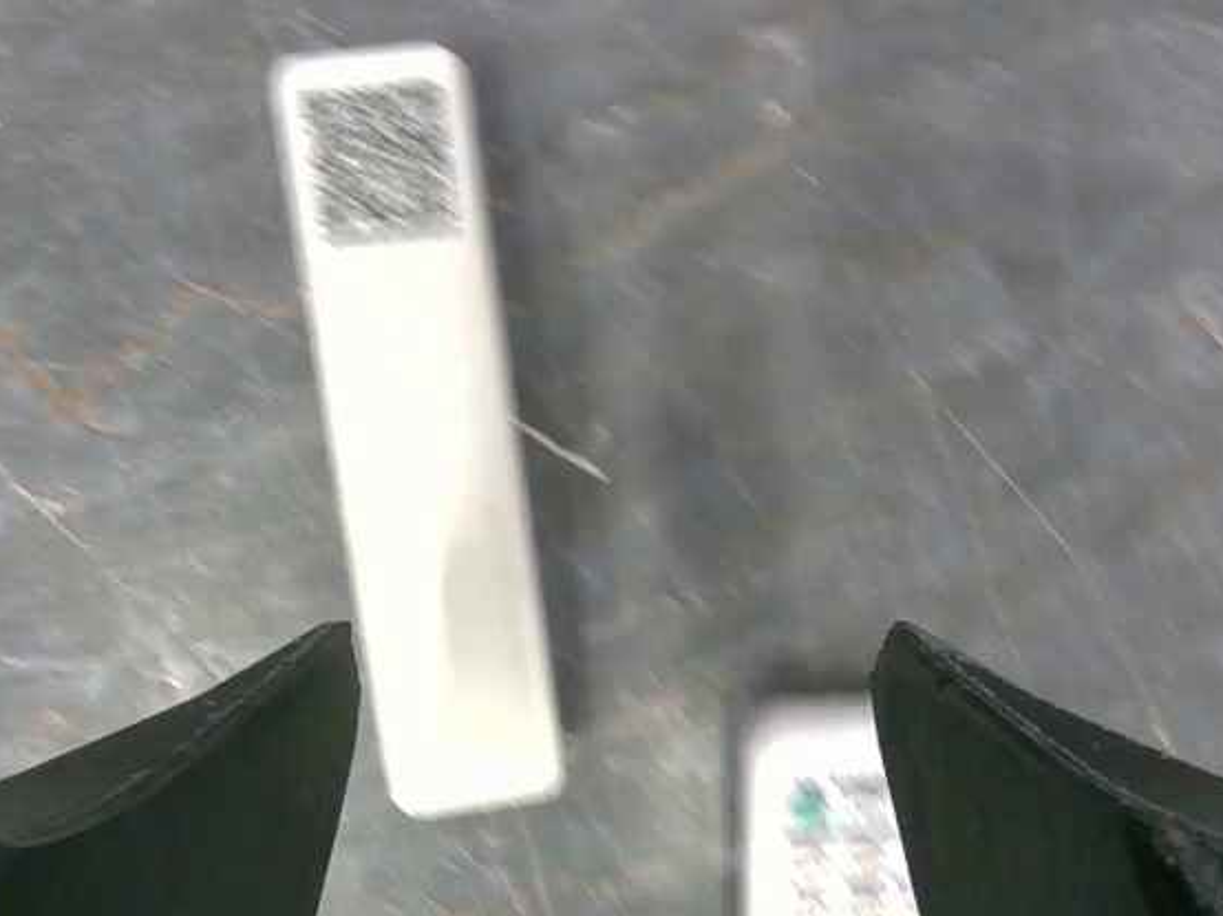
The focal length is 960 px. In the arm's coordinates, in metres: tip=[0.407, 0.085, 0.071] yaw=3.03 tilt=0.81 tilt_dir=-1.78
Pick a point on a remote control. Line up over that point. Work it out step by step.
Remote control: at (374, 109)
Going straight down, the gripper lands at: (590, 585)
Error right in the picture ≈ -0.042 m
Error up in the picture ≈ 0.094 m
Picture right, in the arm's axes = (cos(yaw), sin(yaw)) = (cos(3.03), sin(3.03)) = (-0.994, 0.111)
Picture up, in the arm's axes = (-sin(yaw), cos(yaw)) = (-0.111, -0.994)
Move = error right × picture right + error up × picture up = -0.042 × (-0.994, 0.111) + 0.094 × (-0.111, -0.994) = (0.031, -0.098) m
Target = tip + move = (0.407, 0.085) + (0.031, -0.098) = (0.438, -0.013) m
Distance to move = √(0.031² + (-0.098)²) = 0.103 m
Lined up to begin with (within 0.02 m)? 0.103 ≥ 0.02, so no
